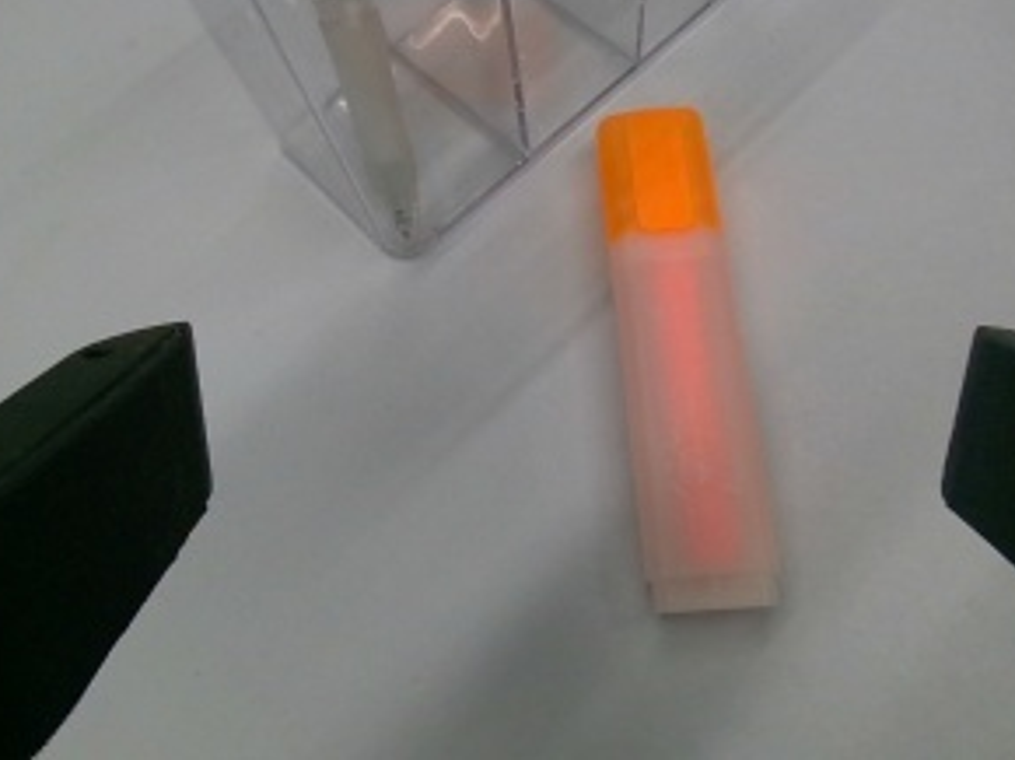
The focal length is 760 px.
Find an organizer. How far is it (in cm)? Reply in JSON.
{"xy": [481, 40], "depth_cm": 15.2}
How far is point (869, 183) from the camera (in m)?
0.188
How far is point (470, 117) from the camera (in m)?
0.167
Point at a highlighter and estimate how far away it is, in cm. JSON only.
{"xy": [687, 394], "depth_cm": 15.7}
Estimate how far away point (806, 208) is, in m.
0.187
